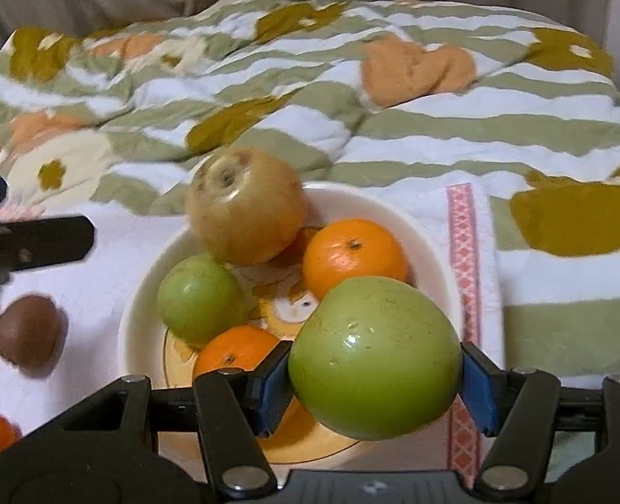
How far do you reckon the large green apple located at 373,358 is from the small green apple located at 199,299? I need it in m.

Around 0.154 m.

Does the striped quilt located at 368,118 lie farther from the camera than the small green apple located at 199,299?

Yes

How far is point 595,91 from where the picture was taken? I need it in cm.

I'd estimate 63.0 cm.

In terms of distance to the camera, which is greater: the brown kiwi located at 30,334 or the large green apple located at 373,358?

The brown kiwi is further away.

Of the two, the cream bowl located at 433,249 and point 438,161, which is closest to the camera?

The cream bowl located at 433,249.

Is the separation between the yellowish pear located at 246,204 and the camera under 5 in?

No

